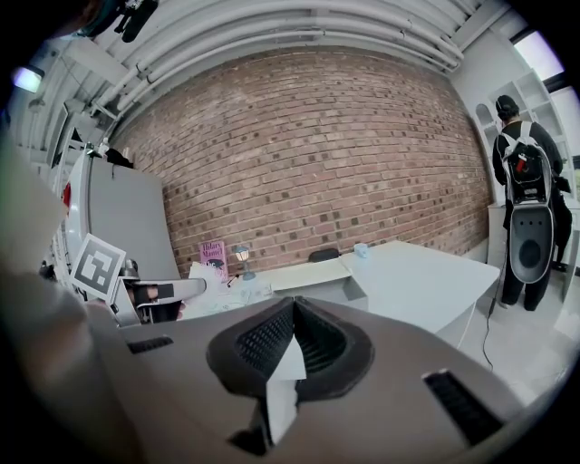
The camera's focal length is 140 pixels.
camera range to the spot at pixel x=308, y=246 - 0.771 meters.
the spot at pixel x=372, y=299 to the spot at pixel x=308, y=246 dist - 0.476 meters.
less depth (the spot at pixel x=255, y=330 vs the spot at pixel x=246, y=109) - The spot at pixel x=255, y=330.
the spot at pixel x=372, y=299 depth from viewpoint - 0.325 meters.
camera depth of the spot at pixel x=249, y=140 - 0.728 meters.
depth to the spot at pixel x=334, y=253 - 0.704 meters.
the spot at pixel x=298, y=308 camera range - 0.094 meters.
estimated 3D distance, the spot at pixel x=255, y=330 to the spot at pixel x=246, y=109 - 1.114 meters.
